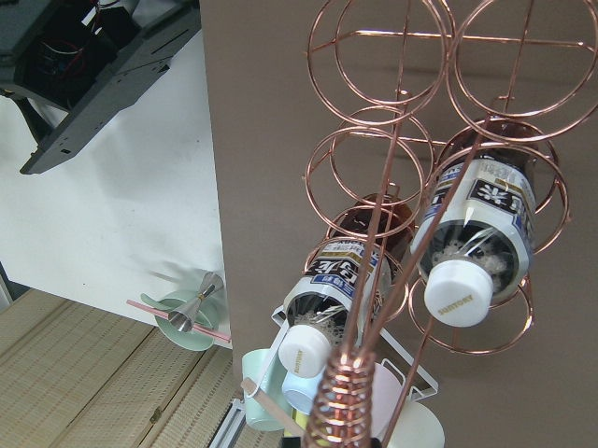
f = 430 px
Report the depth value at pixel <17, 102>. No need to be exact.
roughly 75 cm
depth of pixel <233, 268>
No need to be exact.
roughly 66 cm
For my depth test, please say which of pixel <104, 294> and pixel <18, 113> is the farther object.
pixel <104, 294>
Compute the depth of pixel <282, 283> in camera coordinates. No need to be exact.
roughly 64 cm
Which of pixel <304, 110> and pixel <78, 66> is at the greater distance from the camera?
pixel <78, 66>
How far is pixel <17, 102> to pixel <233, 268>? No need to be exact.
roughly 49 cm
